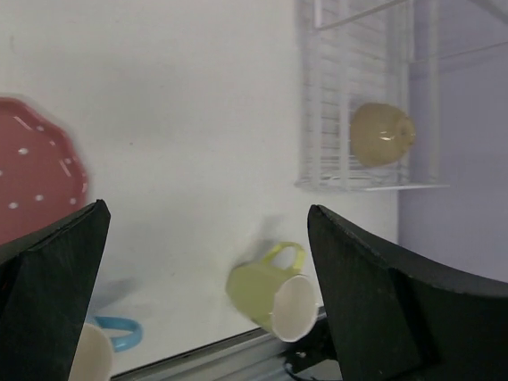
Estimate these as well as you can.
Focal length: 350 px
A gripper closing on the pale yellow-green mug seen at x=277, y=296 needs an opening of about 9.5 cm.
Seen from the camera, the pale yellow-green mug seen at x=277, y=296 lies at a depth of 41.6 cm.
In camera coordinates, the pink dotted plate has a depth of 35.0 cm.
